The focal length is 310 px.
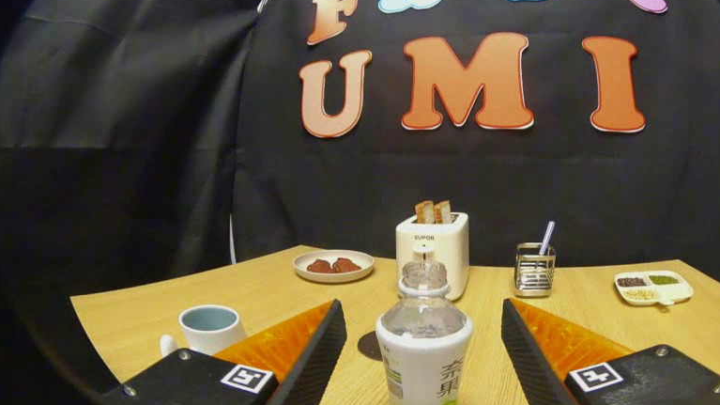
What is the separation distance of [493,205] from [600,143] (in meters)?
0.31

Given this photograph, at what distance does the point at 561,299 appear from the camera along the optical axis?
0.42 m

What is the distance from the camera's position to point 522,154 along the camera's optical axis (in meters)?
0.62

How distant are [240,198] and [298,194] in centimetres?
33.0

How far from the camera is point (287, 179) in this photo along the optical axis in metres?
1.05

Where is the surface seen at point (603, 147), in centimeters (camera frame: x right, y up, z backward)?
(53.8, 13.6, -52.2)

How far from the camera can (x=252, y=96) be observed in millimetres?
1157

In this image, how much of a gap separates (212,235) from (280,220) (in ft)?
1.05

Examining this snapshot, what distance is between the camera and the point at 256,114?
3.729 ft

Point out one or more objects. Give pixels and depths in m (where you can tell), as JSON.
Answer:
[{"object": "clear plastic bottle", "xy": [423, 356]}, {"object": "dark round coaster", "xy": [371, 346], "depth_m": 0.364}, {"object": "white cup", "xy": [208, 328]}, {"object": "divided dish", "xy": [654, 288], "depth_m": 0.327}, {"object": "wire holder", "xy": [535, 270]}, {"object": "white toaster", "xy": [434, 252]}]

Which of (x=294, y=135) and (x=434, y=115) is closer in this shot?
(x=434, y=115)

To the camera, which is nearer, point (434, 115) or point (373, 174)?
point (434, 115)

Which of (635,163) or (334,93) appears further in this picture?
(334,93)

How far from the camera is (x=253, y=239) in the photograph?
1171 millimetres

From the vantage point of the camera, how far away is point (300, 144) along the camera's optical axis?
3.324 ft

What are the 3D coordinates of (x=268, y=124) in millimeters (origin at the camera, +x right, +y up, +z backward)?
(-359, 325, -1102)

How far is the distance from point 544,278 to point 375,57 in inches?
31.41

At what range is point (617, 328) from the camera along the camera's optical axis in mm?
284
